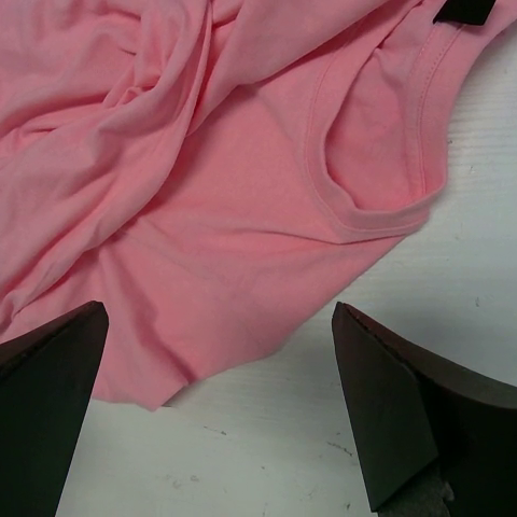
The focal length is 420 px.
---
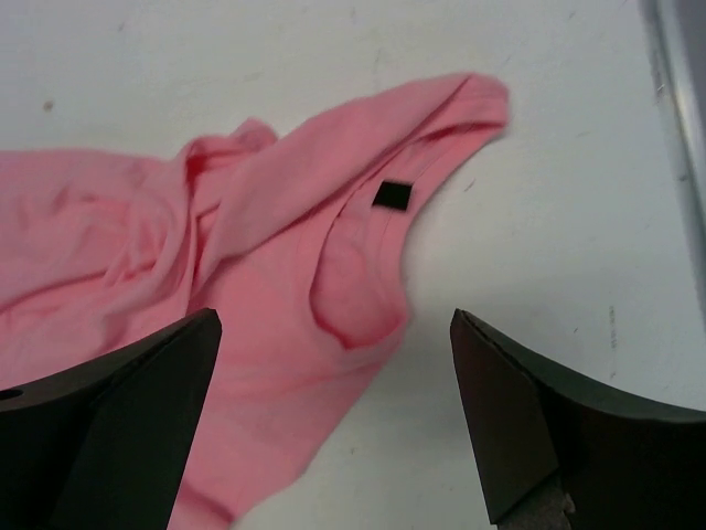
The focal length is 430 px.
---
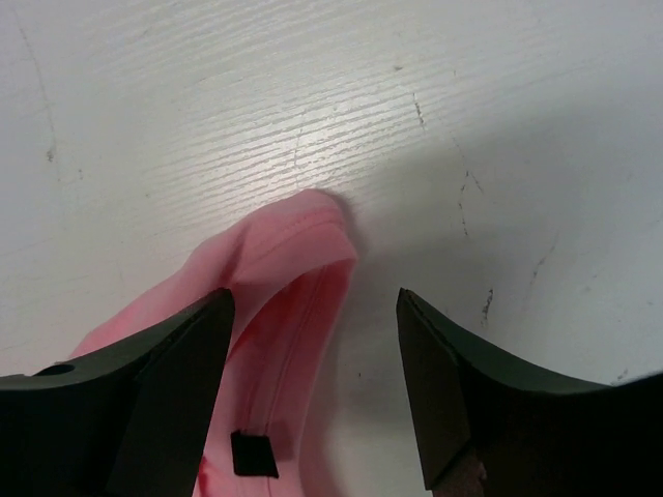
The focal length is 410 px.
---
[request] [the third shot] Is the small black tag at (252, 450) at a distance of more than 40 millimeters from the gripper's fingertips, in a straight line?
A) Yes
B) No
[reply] A)
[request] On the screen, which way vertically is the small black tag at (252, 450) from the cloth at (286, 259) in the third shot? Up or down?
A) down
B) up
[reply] A)
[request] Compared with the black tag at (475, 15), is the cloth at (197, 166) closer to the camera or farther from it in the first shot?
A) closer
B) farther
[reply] B)
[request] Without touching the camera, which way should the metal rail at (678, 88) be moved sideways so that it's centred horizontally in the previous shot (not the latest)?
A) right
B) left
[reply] B)
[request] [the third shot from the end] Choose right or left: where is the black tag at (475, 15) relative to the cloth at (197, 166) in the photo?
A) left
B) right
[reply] B)
